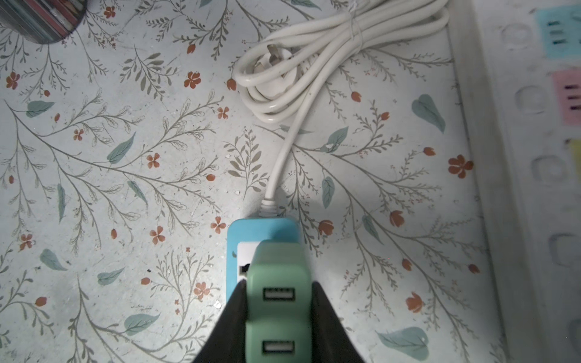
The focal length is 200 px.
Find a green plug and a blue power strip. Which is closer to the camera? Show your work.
Green plug: at (279, 342), depth ≈ 7.8 cm
Blue power strip: at (255, 230), depth ≈ 13.3 cm
Compare the depths: 7.8 < 13.3
Answer: green plug
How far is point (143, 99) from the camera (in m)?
0.197
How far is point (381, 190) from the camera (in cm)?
15.9
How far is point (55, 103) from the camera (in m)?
0.209
